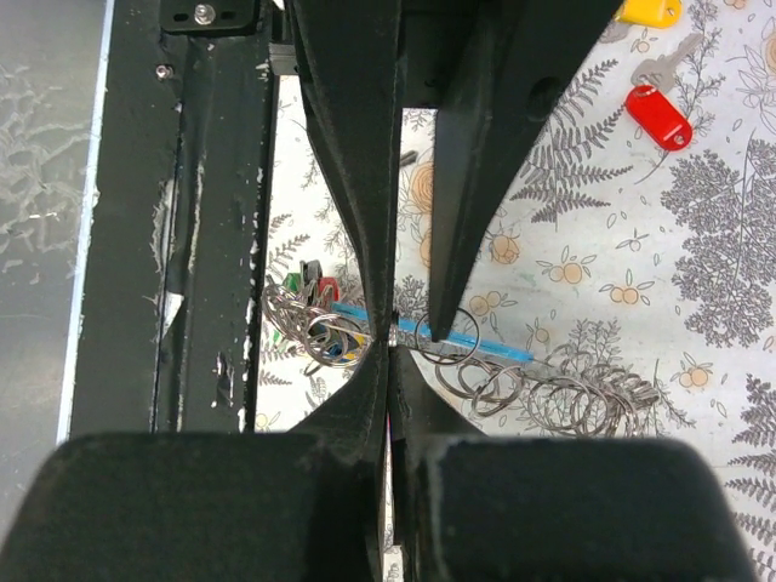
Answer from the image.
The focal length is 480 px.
(1) Along its longest axis, how long is the red key at 652,112 in cm?
Solution: 4.7 cm
(2) gripper aperture needed for the red key at 652,112 in cm?
Solution: 2.2 cm
(3) From the camera, how far is the red key at 652,112 in cm?
Solution: 29.2 cm
